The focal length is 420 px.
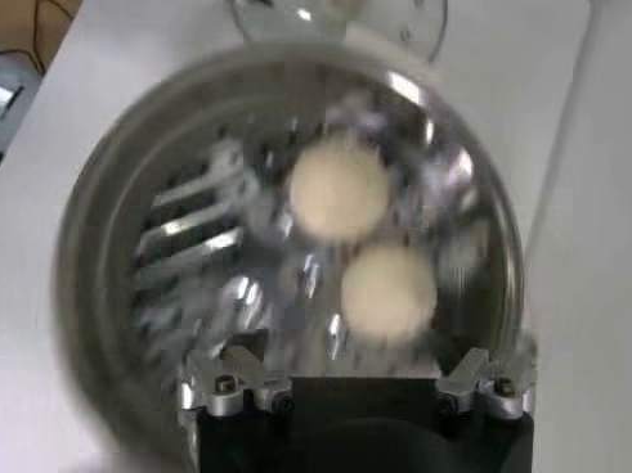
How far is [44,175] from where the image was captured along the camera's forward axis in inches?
17.04

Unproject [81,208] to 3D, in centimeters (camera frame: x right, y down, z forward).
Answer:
(-13.1, -1.5, 23.9)

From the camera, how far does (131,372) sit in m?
0.285

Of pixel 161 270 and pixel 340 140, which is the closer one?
pixel 161 270

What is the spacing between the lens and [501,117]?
0.554m

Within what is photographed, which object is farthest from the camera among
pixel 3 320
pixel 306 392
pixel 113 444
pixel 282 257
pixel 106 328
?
pixel 3 320

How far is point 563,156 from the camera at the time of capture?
563mm

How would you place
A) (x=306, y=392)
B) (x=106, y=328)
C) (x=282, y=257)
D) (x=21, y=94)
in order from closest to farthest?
(x=306, y=392) → (x=106, y=328) → (x=282, y=257) → (x=21, y=94)

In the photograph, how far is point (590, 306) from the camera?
0.550 metres

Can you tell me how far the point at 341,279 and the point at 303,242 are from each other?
42 mm

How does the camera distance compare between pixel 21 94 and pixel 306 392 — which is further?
pixel 21 94

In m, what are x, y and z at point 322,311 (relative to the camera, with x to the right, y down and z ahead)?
(0.005, 0.059, 0.329)

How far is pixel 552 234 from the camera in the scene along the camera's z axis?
0.545 metres

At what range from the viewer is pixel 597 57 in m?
0.587

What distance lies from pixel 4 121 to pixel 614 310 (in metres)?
1.157

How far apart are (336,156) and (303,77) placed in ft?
0.202

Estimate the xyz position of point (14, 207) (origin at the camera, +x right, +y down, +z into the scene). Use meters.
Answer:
(-0.298, -0.029, 0.424)

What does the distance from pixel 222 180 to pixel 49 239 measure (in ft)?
0.739

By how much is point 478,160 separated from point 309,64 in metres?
0.134

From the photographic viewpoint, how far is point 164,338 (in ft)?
1.000

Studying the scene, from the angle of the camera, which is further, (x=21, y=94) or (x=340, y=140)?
(x=21, y=94)

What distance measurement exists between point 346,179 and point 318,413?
18.6 cm

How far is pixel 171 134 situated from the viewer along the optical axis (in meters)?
0.307
